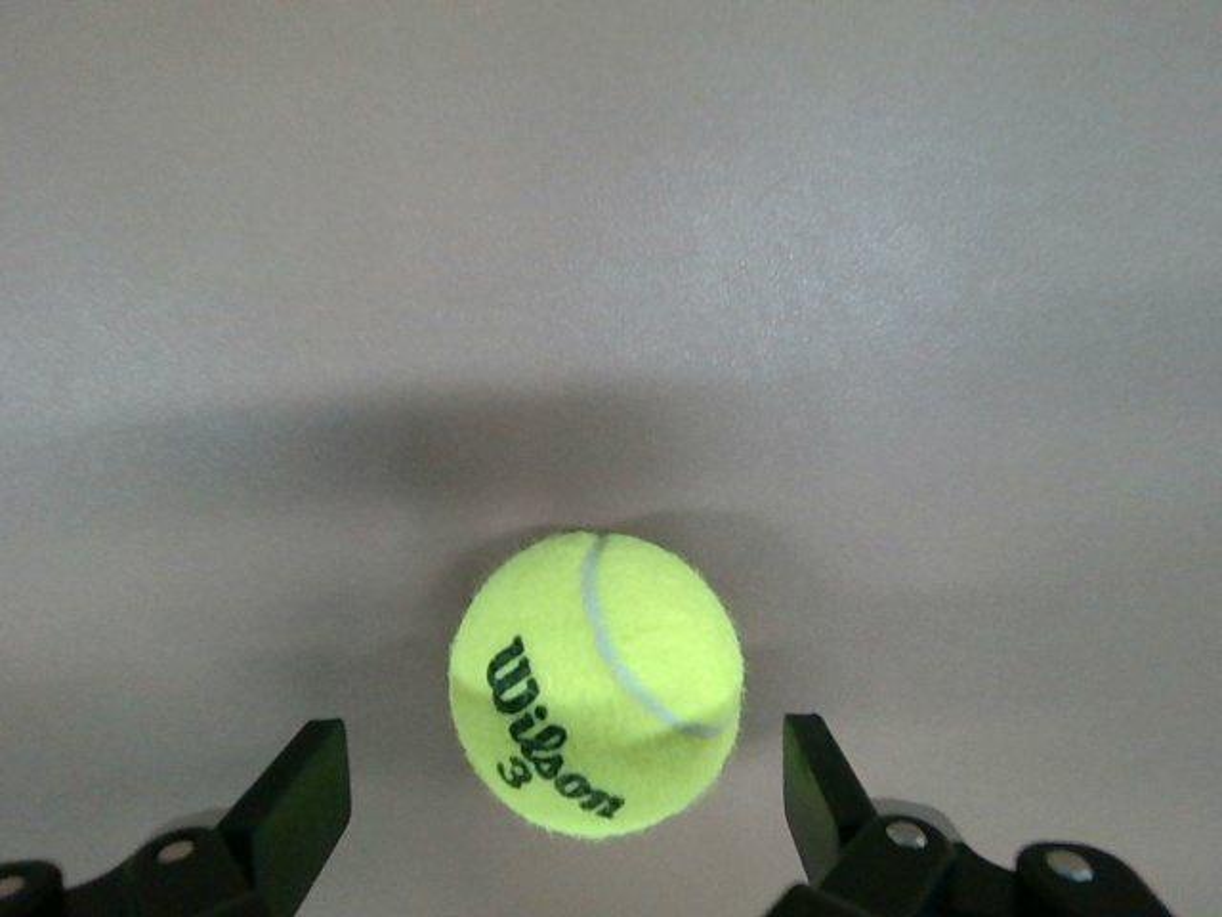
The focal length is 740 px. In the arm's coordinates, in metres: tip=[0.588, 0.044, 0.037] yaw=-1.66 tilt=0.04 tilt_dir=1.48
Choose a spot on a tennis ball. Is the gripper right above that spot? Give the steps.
Tennis ball: at (596, 654)
Where the gripper would land: (566, 730)
Gap right in the image ≈ 0.008 m
Gap up in the image ≈ 0.024 m
Image right, in the arm's axes = (cos(yaw), sin(yaw)) = (cos(-1.66), sin(-1.66)) = (-0.089, -0.996)
Image up, in the arm's axes = (-sin(yaw), cos(yaw)) = (0.996, -0.089)
Move = gap right × image right + gap up × image up = 0.008 × (-0.089, -0.996) + 0.024 × (0.996, -0.089) = (0.023, -0.010) m
Goal = tip + move = (0.588, 0.044) + (0.023, -0.010) = (0.611, 0.034) m
Distance to move = √(0.023² + (-0.010)²) = 0.025 m
Lined up (within 0.02 m)? 0.025 ≥ 0.02, so no
